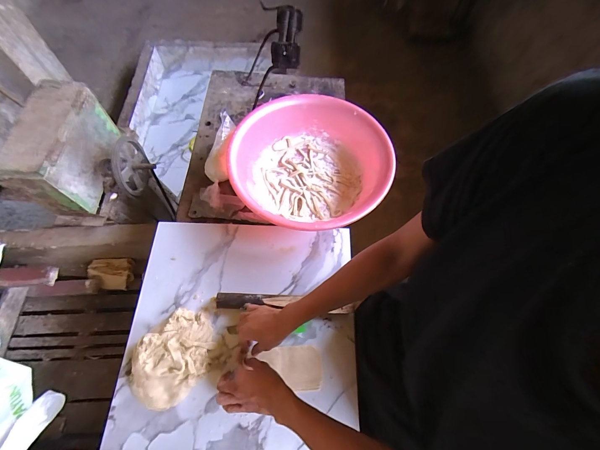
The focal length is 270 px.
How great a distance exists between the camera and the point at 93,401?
34.52 inches

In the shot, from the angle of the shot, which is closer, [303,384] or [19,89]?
[303,384]

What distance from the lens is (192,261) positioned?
2.217 feet

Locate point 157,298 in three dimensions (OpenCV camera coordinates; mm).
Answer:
(-333, 173, 643)

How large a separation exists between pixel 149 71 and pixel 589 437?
2.587m

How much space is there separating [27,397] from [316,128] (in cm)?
105.0

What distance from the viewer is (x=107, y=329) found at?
0.970 metres

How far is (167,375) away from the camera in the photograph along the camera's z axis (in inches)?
21.51

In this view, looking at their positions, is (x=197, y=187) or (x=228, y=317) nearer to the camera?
(x=228, y=317)

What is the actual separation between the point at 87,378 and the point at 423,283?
43.30 inches

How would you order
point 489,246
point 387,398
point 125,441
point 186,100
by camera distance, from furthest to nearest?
point 186,100
point 125,441
point 387,398
point 489,246

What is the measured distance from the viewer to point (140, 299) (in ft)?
2.073

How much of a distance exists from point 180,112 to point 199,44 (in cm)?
52.3

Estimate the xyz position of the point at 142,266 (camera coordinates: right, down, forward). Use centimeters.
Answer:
(-62.1, 16.4, 108.1)

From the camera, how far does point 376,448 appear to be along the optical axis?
14.67 inches

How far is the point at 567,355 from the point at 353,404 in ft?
1.560

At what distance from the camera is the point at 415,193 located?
6.233 feet

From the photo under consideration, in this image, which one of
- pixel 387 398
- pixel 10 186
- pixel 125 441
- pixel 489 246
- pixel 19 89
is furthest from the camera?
pixel 19 89

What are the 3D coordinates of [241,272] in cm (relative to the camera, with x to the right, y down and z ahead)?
(-14.2, 11.6, 66.7)

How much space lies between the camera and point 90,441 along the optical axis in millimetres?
837

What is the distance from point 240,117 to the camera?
917 millimetres

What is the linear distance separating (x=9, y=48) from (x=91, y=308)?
126.9cm

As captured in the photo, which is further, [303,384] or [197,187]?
[197,187]
